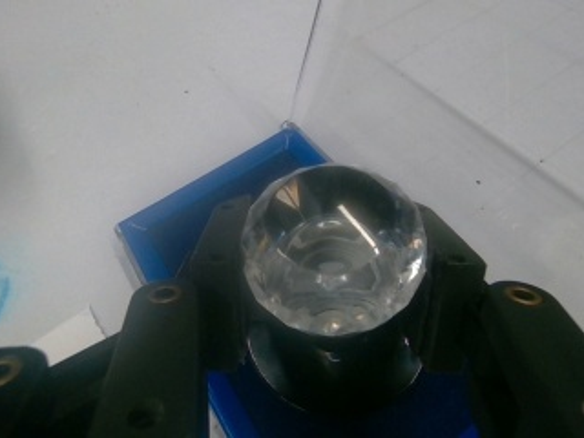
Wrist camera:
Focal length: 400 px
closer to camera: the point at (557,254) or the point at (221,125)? the point at (557,254)
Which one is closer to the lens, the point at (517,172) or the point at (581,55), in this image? the point at (517,172)
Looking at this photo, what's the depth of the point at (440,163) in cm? roughly 17.6 cm
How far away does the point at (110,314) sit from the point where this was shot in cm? roughly 15.2 cm
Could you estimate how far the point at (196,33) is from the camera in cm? roughly 24.8 cm
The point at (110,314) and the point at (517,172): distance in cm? roughly 17.7 cm
